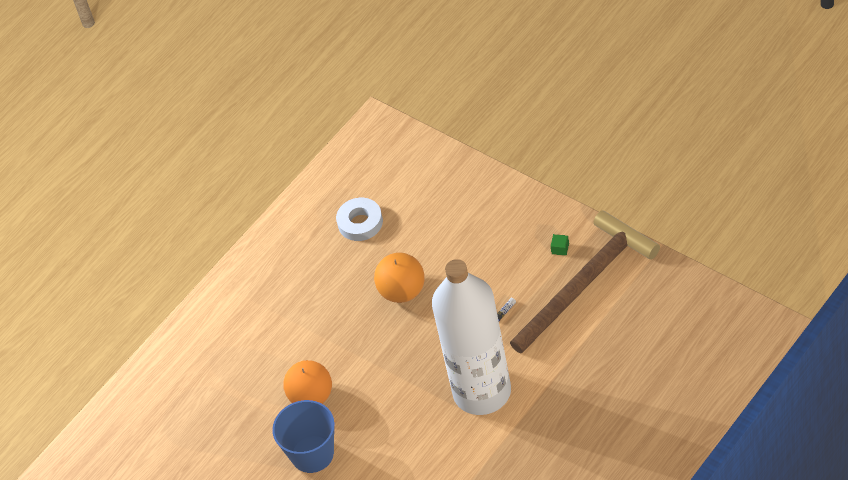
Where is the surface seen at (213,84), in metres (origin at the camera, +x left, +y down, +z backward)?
(0.451, -0.333, -4.975)

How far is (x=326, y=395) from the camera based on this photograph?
11.305 feet

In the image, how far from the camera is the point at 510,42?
4.932 metres

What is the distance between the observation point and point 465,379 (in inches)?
132.07

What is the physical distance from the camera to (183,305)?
3.622 m

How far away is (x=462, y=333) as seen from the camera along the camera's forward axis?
3.257 m

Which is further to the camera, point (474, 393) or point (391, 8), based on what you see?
point (391, 8)

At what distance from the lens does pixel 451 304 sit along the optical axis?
10.603 feet

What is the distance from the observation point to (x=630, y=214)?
4.618 m

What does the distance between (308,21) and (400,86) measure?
11.48 inches

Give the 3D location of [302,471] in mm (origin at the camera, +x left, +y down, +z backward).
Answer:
(179, 340, -3410)

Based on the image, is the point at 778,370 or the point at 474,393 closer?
the point at 778,370

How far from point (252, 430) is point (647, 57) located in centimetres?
170.3

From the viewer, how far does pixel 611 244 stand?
354.9cm

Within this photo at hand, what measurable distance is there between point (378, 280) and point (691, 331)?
0.479 m

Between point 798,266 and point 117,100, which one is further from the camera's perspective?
point 117,100

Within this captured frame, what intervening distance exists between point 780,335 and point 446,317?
1.753 feet

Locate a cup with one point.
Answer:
(306, 435)
